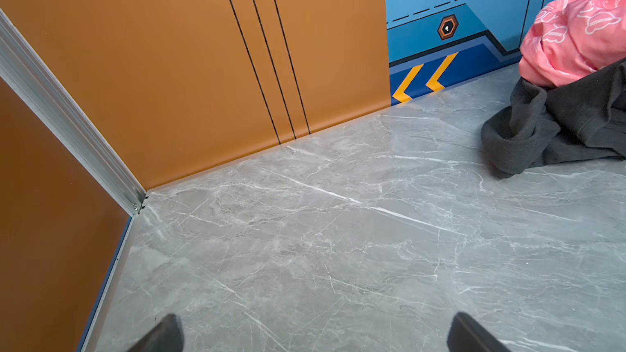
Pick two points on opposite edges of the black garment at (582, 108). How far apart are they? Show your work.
True size ≈ 9.9 cm
Endpoints: (577, 81), (593, 158)
Size in the image = √((593 - 577)² + (158 - 81)²) = 79 px
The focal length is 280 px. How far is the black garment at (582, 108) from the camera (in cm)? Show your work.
Depth = focal length · true size / size in the image = 280 · 9.9 / 79 = 35.1 cm
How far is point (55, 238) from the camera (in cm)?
41.9
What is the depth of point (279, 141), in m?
0.64
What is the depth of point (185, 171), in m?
0.62
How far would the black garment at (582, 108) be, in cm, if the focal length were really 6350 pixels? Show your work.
Depth = focal length · true size / size in the image = 6350 · 9.9 / 79 = 795.8 cm
